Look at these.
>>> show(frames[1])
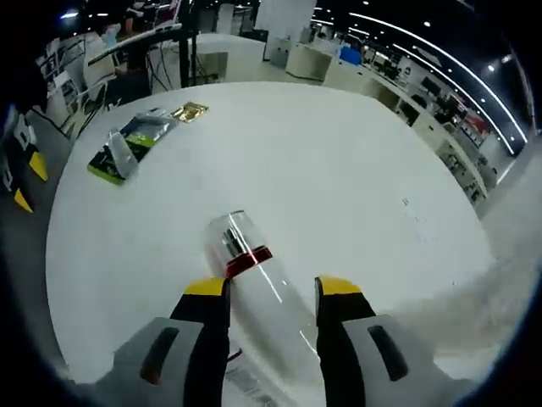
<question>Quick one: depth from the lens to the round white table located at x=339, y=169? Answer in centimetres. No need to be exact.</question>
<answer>~27cm</answer>
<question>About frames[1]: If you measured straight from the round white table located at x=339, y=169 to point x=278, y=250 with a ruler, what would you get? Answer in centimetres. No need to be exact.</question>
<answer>~17cm</answer>
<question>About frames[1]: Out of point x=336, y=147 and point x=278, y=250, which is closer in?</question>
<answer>Point x=278, y=250</answer>
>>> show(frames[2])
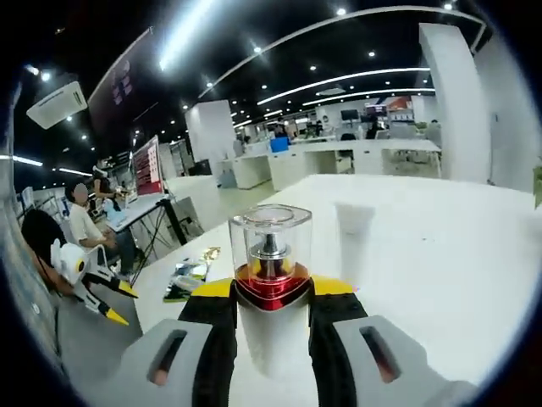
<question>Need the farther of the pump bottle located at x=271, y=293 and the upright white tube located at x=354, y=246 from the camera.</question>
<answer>The upright white tube</answer>
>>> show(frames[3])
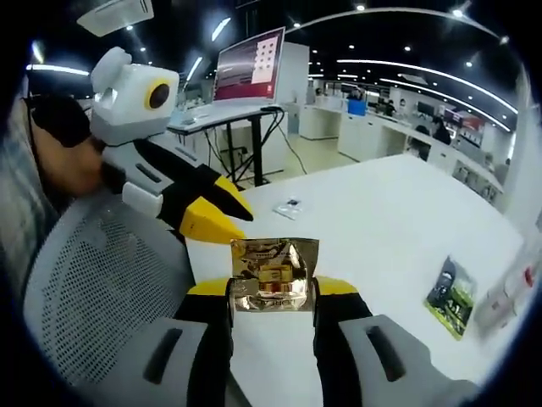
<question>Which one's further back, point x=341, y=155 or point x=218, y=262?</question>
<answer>Point x=341, y=155</answer>
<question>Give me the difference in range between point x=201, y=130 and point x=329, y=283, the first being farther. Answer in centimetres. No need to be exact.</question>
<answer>~22cm</answer>
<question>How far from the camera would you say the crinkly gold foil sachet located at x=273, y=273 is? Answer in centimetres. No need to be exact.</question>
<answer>~11cm</answer>
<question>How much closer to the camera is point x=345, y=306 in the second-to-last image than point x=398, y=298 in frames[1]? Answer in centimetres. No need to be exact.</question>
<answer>9cm</answer>
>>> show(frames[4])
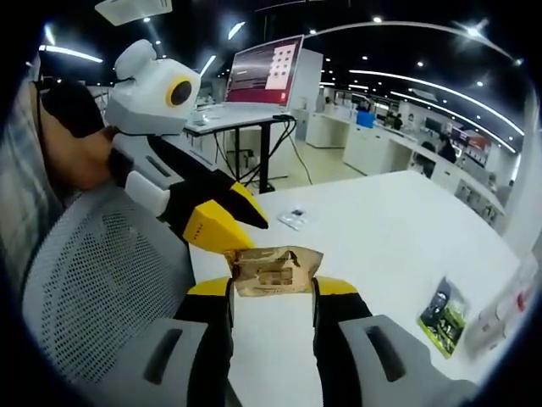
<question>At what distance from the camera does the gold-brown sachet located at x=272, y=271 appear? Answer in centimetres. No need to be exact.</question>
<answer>~10cm</answer>
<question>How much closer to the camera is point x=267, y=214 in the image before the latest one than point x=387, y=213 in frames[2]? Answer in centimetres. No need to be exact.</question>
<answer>16cm</answer>
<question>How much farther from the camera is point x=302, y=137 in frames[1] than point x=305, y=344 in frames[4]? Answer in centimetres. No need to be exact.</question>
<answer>14cm</answer>
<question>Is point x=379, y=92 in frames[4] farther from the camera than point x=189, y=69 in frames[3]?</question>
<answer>Yes</answer>
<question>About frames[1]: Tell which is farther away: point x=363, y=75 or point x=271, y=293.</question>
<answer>Point x=363, y=75</answer>
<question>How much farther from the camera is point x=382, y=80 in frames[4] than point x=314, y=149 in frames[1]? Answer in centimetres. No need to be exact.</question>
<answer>375cm</answer>
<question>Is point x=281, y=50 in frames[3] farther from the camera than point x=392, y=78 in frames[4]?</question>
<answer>No</answer>
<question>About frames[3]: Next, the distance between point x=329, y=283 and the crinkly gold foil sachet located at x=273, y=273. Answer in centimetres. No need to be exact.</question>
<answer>~4cm</answer>
